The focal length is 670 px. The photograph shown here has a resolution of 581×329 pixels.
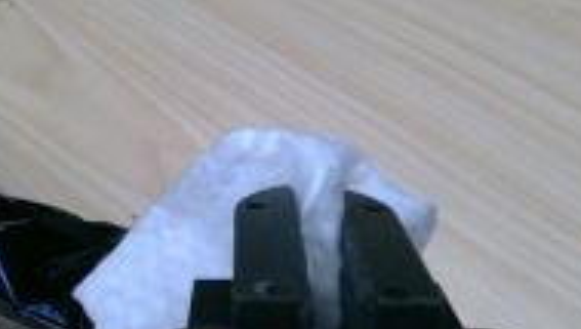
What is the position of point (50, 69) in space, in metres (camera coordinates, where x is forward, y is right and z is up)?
(0.265, -0.097, 0.039)

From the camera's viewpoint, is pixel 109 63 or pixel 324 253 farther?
pixel 109 63

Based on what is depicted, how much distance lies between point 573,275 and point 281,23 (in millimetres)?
153

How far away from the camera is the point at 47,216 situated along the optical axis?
13.8 centimetres

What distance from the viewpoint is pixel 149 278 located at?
89 millimetres

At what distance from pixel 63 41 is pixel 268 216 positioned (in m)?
0.22

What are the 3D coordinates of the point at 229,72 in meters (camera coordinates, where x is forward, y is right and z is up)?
(0.264, -0.024, 0.036)

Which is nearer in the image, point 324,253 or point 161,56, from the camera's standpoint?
point 324,253

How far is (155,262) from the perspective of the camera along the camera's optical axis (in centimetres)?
9.0

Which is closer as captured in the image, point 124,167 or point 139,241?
point 139,241

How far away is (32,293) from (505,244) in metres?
0.14

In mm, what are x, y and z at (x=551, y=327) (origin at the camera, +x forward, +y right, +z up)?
(188, 72, -45)

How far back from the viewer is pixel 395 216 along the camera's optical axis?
9.2cm

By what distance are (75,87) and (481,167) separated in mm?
154

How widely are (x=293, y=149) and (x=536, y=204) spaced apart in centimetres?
14.7

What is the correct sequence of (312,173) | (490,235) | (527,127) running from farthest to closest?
1. (527,127)
2. (490,235)
3. (312,173)

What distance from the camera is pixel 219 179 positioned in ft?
0.30

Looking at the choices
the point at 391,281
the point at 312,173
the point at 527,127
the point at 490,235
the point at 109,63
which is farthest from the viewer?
the point at 109,63

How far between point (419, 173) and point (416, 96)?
0.04 metres

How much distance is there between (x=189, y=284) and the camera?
0.289 ft

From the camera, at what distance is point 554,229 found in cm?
21.2

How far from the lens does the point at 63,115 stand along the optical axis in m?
0.25

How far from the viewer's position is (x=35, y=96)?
254 millimetres
